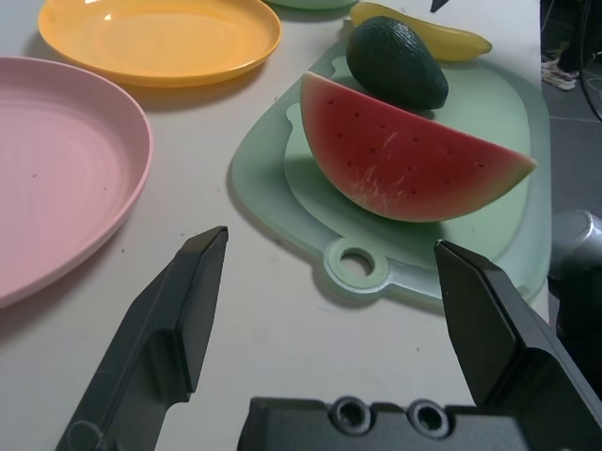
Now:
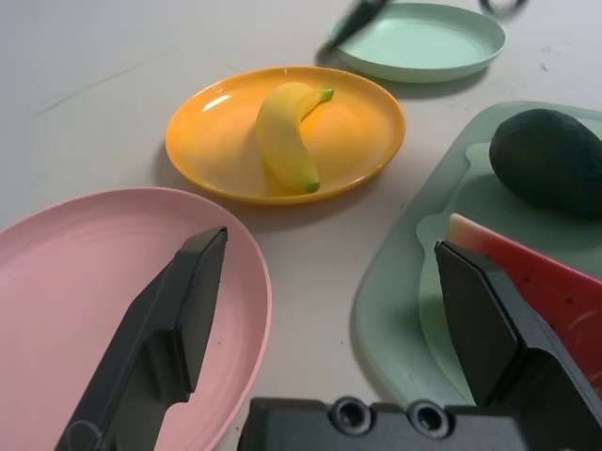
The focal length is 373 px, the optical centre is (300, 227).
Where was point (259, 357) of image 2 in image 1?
[141, 177]
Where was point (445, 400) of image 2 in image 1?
[300, 220]
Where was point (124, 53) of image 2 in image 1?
out of view
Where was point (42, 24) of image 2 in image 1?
out of view
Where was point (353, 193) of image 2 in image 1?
[234, 84]
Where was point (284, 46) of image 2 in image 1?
out of view
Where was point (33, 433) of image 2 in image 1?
out of view
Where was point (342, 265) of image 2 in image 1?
[222, 135]
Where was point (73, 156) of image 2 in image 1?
out of view
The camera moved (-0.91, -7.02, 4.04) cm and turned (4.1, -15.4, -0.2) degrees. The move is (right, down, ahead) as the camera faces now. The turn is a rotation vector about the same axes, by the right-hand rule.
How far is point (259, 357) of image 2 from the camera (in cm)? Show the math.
Match in image 1: (141, 177)
Lens distortion: small
With the camera's turn undone = (141, 177) rotated by (-4.1, 15.4, 0.2) degrees = (250, 206)
Parallax in y = 206 - 357 = -151 px
Pixels from centre = 206 - 227 = -21 px
Depth = (focal length * move down - pixels from centre * move ahead) / parallax = (373 * (-7.02) - (-21) * 4.04) / (-151) = (-2618.46 - (-84.84)) / (-151) = -2533.62 / (-151) = 16.8 cm
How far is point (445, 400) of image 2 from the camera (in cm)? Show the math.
Match in image 1: (300, 220)
Lens distortion: small
With the camera's turn undone = (300, 220) rotated by (-4.1, 15.4, 0.2) degrees = (403, 247)
Parallax in y = 247 - 400 = -153 px
Pixels from centre = 247 - 227 = 20 px
Depth = (focal length * move down - pixels from centre * move ahead) / parallax = (373 * (-7.02) - 20 * 4.04) / (-153) = (-2618.46 - 80.8) / (-153) = -2699.26 / (-153) = 17.6 cm
